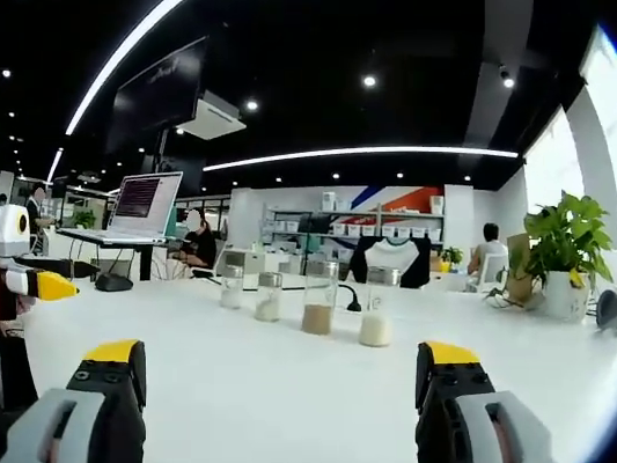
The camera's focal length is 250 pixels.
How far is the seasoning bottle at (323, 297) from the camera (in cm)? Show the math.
Physical size ≈ 5.0 cm
Endpoints: (305, 296), (335, 299)
Apparent size = sqrt((335 - 305)^2 + (299 - 296)^2) = 30 px
Distance = focal length * physical size / apparent size = 250 * 5.0 / 30 = 41.7 cm
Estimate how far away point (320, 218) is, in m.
4.050
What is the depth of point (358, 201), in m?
5.379
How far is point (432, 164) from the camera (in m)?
4.255
